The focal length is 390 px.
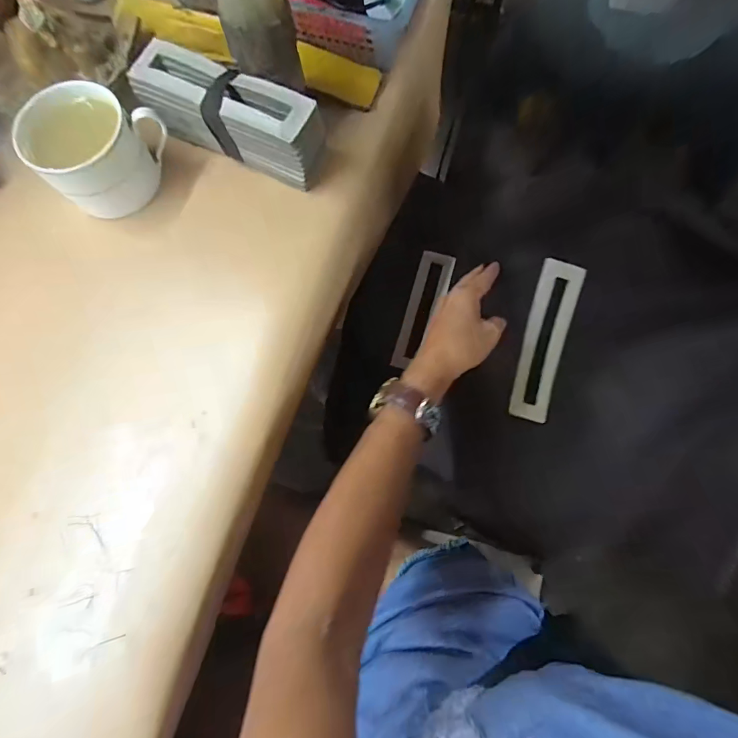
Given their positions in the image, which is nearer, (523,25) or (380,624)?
(380,624)

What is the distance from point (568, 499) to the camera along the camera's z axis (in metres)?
0.386

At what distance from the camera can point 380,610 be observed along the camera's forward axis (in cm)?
36.2

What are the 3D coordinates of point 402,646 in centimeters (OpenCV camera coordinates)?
(2.9, 23.9, 33.8)

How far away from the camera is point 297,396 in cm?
32.1

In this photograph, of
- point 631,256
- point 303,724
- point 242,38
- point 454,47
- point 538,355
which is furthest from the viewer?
point 454,47

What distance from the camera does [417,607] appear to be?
34.7 cm

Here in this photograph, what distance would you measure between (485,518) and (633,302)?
11.38 inches

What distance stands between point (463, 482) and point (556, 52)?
0.506 m

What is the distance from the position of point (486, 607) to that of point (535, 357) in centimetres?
23.1

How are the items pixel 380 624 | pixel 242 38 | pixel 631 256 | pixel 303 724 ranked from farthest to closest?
pixel 631 256 → pixel 380 624 → pixel 242 38 → pixel 303 724

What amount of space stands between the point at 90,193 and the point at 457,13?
1.526 feet

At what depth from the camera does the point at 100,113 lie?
31.1 centimetres

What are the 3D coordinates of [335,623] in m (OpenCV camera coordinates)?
(-0.018, 0.141, 0.219)

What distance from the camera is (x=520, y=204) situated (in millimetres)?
511

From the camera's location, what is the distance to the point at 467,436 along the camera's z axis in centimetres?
39.9

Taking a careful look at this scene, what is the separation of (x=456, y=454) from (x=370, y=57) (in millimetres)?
385

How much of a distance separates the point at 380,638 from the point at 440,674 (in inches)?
2.41

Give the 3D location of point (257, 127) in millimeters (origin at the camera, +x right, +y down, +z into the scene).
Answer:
(-86, -186, 303)

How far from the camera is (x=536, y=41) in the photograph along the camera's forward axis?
46.6 centimetres

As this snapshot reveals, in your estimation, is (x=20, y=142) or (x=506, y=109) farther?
(x=506, y=109)

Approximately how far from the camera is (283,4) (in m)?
0.282

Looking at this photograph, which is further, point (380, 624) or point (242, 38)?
point (380, 624)
